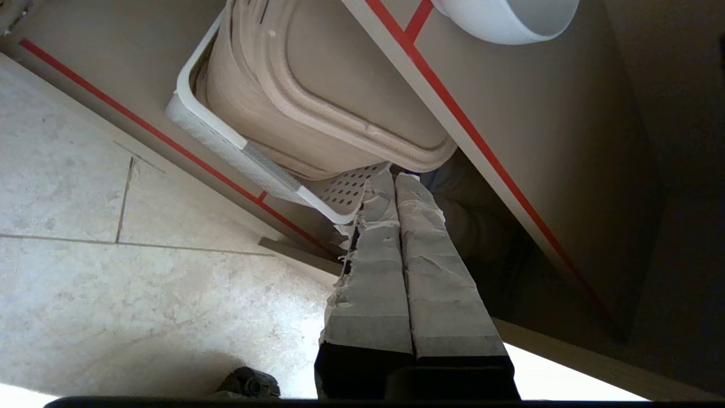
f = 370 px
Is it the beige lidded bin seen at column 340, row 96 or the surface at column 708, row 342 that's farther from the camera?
The surface at column 708, row 342
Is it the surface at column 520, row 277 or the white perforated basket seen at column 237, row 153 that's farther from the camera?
The surface at column 520, row 277
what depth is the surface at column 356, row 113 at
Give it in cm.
31.8 centimetres
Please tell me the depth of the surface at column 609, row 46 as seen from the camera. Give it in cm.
40.3 centimetres
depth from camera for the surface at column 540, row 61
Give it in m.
0.316 metres
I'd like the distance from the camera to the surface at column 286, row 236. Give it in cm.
59.1 centimetres
